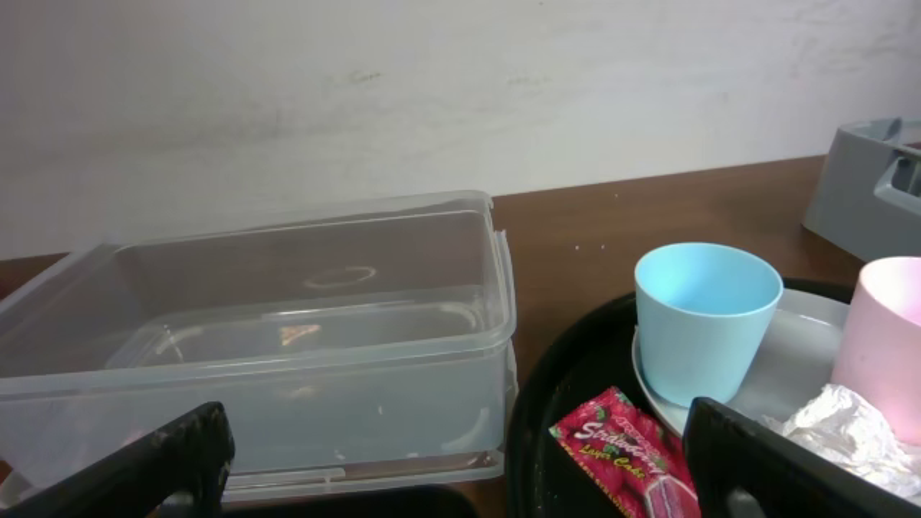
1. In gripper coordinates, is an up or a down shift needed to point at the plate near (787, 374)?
To aim directly at the plate near (787, 374), the end effector must shift, in its own frame, down.
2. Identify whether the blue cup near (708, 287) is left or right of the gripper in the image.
Hmm, right.
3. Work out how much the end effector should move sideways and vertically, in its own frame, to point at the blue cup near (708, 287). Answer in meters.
The gripper should go 0.156 meters right and 0.072 meters down.
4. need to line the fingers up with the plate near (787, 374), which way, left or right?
It's right for the plate near (787, 374).
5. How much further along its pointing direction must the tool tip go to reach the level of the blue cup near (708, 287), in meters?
Roughly 0.186 meters ahead of the tips.
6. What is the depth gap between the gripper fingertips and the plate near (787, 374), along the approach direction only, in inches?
Approx. 6.8 inches.
